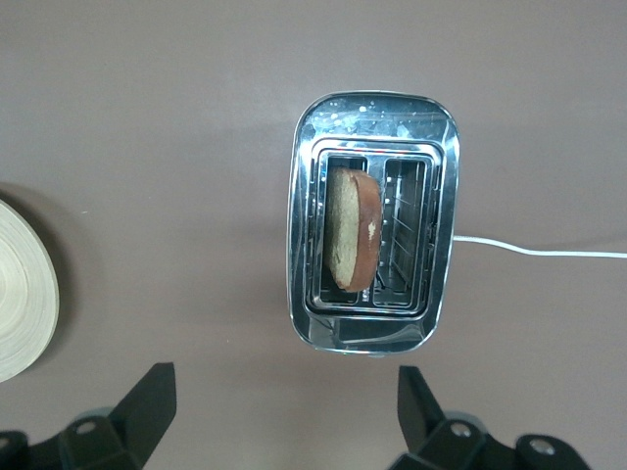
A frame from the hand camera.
- From this vantage point, how far off is the spot at (402, 379)?
- Approximately 14.6 cm.
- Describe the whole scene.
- A shiny metal toaster stands on a plain greyish surface, with a slice of bread in its left slot and its right slot empty. A white cord runs off to the right, and part of a round, off-white object is visible at the left edge. Two black gripper fingers reach in from the bottom, spread apart.
- distance from camera to the toaster seen at (372, 128)?
- Approximately 33.2 cm.
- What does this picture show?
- A slice of bread sits in one slot of a shiny two-slot toaster, seen from above with two black gripper fingers at the bottom of the view.
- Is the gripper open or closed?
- It is open.
- I need to know if the bread seen at (352, 240) is closer than 10 cm to the camera.
- No.
